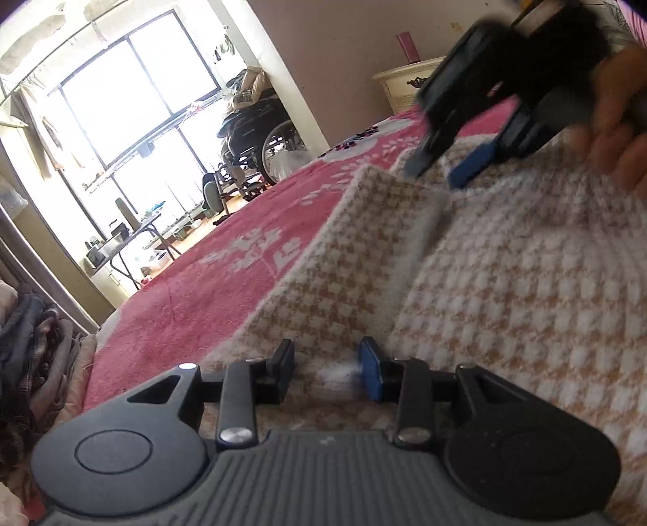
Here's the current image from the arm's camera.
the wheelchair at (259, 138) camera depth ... 1753 millimeters.
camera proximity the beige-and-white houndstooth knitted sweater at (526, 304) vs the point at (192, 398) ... The point at (192, 398).
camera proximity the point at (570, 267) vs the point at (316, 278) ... The point at (570, 267).
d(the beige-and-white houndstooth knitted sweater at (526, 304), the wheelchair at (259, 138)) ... 1928 millimeters.
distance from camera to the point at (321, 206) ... 328 millimeters.
